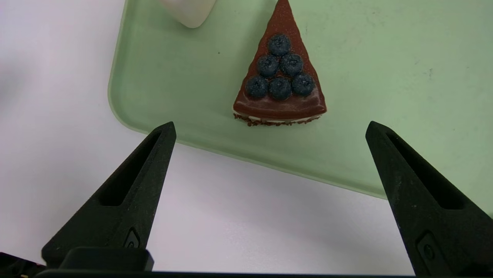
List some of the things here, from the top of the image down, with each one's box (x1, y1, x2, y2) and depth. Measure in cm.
1. green tray: [108, 0, 493, 213], 21.0 cm
2. chocolate cake slice: [233, 0, 327, 125], 17.3 cm

